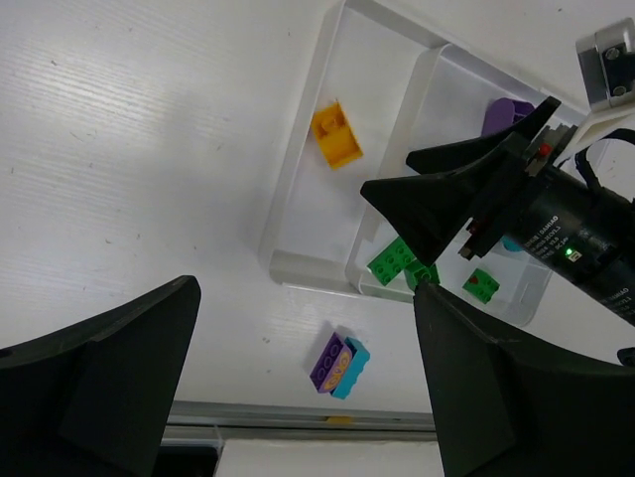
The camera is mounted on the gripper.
(1) If a vertical line is drawn on the image halfway between the green lego at pixel <479, 285> and the purple lego at pixel <333, 362>, is the purple lego at pixel <333, 362> to its left or right?
Solution: left
(2) After rotating this photo by 180 degrees, is the green lego at pixel <479, 285> to the left or right of the purple lego at pixel <333, 362>?
Solution: left
